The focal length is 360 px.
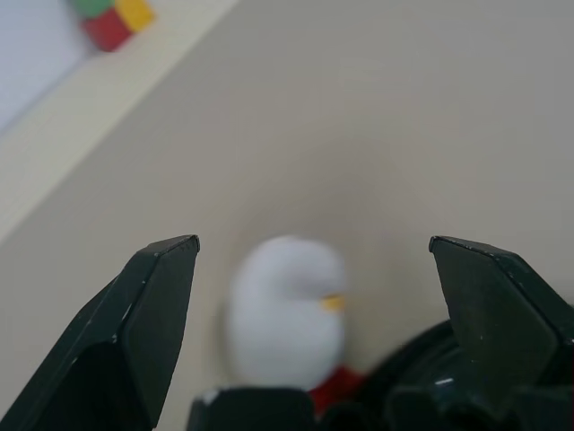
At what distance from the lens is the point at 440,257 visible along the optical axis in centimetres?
10.1

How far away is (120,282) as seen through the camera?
0.07 meters

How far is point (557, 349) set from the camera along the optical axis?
0.195 ft

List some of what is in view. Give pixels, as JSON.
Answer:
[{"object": "white fluffy ball", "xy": [287, 311]}]

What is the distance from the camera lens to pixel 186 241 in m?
0.10

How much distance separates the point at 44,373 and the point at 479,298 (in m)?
0.09

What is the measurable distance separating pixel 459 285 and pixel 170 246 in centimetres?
7.2

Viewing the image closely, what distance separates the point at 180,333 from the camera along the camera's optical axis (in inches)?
3.34

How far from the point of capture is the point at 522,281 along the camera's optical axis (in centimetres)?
6.9

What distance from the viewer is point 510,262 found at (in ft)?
0.24

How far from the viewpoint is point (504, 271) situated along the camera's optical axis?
0.235 feet

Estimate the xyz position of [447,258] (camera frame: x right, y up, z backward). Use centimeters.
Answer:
(4.4, -1.1, -9.7)

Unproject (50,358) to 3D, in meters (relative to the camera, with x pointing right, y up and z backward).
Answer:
(-0.039, -0.023, -0.058)
